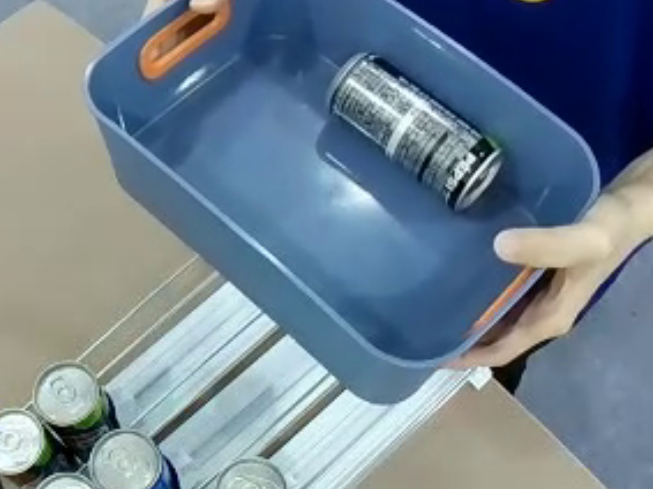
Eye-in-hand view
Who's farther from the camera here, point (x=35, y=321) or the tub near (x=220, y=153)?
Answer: Point (x=35, y=321).
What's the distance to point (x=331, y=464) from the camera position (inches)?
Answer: 27.3 inches.
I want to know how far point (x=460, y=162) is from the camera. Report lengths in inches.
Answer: 21.0 inches.
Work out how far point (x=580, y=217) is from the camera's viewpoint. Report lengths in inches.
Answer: 19.4 inches.
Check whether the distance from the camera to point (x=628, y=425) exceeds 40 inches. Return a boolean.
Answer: True
